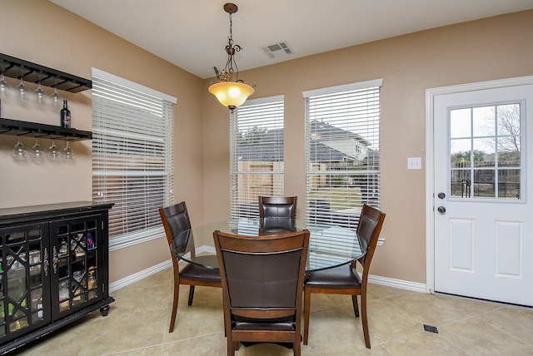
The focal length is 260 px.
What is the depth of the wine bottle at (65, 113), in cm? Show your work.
Edges: (65, 99), (65, 128)
True size ≈ 25.3 cm
Size in the image = 128 - 99 = 29 px
Depth = focal length * true size / size in the image = 260 * 25.3 / 29 = 226.8 cm
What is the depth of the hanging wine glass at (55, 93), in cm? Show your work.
Edges: (55, 79), (60, 101)
True size ≈ 21.2 cm
Size in the image = sqrt((60 - 55)^2 + (101 - 79)^2) = 23 px
Depth = focal length * true size / size in the image = 260 * 21.2 / 23 = 239.7 cm
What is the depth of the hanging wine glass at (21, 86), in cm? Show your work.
Edges: (19, 77), (26, 99)
True size ≈ 18.8 cm
Size in the image = sqrt((26 - 19)^2 + (99 - 77)^2) = 23 px
Depth = focal length * true size / size in the image = 260 * 18.8 / 23 = 212.5 cm
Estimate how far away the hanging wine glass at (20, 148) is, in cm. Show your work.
Edges: (19, 138), (16, 160)
True size ≈ 18.1 cm
Size in the image = sqrt((19 - 16)^2 + (160 - 138)^2) = 22 px
Depth = focal length * true size / size in the image = 260 * 18.1 / 22 = 213.9 cm
